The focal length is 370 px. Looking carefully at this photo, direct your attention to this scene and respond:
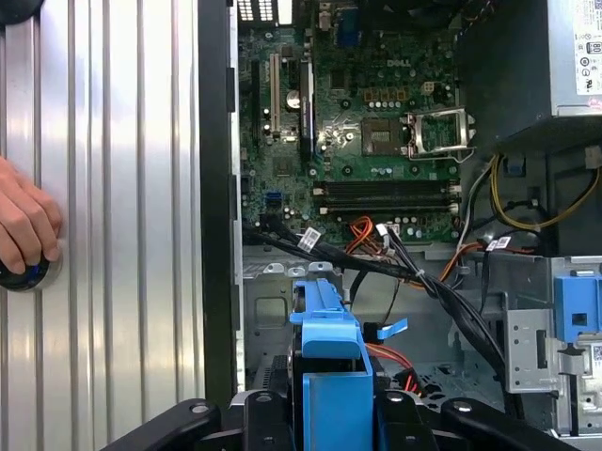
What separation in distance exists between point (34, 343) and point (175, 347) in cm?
16.2

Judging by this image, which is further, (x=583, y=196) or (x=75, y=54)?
(x=75, y=54)

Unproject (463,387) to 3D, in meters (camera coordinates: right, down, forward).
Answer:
(0.169, 0.162, 0.380)

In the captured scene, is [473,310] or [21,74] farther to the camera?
[21,74]

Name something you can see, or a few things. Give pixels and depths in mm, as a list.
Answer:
- blue carrier (331, 381): 111 mm

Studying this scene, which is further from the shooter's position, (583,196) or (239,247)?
(583,196)

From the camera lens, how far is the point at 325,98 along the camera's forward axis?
0.42m

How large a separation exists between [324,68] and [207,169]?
0.23 m

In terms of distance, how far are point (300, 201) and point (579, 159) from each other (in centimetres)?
29.5

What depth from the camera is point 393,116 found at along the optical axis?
417 mm

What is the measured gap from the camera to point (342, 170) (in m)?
0.41

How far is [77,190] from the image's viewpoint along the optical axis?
0.43 metres

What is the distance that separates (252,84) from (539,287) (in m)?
0.34

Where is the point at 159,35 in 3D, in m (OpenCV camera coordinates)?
(-0.164, -0.229, 0.435)

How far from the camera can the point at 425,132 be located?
0.42 m

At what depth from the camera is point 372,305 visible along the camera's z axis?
43.0 centimetres

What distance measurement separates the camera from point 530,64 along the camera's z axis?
0.30m

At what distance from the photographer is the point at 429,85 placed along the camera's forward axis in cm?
41.0
